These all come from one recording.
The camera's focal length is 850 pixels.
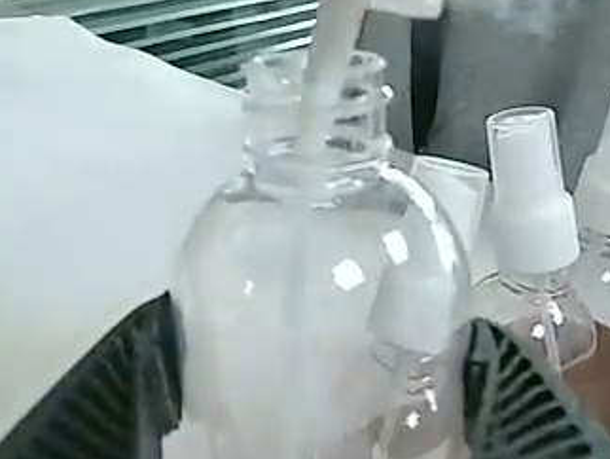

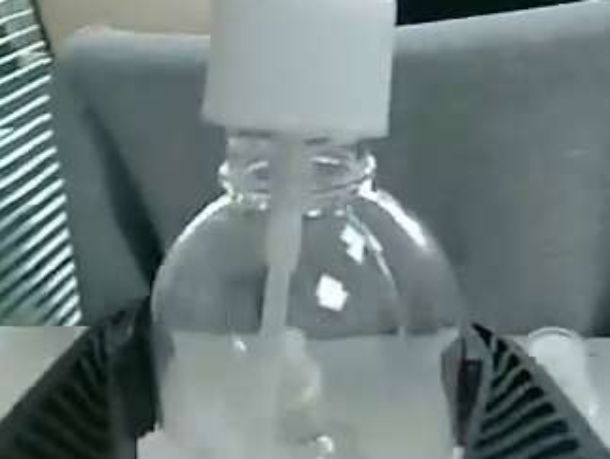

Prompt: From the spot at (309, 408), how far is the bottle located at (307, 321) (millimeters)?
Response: approx. 13 millimeters

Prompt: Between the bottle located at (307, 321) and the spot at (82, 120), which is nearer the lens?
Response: the bottle located at (307, 321)

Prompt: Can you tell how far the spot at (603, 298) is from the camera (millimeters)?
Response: approx. 490 millimeters

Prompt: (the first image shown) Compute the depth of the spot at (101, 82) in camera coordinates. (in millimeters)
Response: approx. 605 millimeters

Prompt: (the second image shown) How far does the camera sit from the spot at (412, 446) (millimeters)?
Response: approx. 122 millimeters

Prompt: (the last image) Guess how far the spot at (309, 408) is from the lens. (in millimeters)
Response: approx. 119 millimeters

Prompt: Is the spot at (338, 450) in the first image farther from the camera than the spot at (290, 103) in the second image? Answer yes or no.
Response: yes

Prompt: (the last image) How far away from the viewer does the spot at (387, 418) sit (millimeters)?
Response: approx. 120 millimeters

